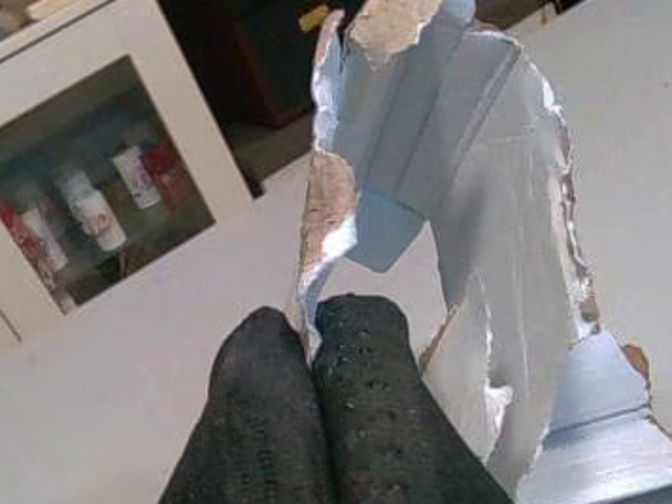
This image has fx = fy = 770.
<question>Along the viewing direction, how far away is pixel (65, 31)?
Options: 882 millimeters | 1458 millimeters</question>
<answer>882 millimeters</answer>
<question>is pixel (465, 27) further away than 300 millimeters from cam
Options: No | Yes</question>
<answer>No</answer>
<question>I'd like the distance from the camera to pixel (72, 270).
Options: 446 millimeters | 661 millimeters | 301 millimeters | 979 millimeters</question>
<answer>979 millimeters</answer>
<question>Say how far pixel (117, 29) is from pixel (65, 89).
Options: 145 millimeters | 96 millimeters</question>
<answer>96 millimeters</answer>
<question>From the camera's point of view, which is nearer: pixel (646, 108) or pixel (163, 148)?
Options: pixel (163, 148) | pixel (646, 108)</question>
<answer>pixel (646, 108)</answer>
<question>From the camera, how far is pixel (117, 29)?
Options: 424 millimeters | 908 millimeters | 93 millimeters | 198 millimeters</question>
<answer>908 millimeters</answer>
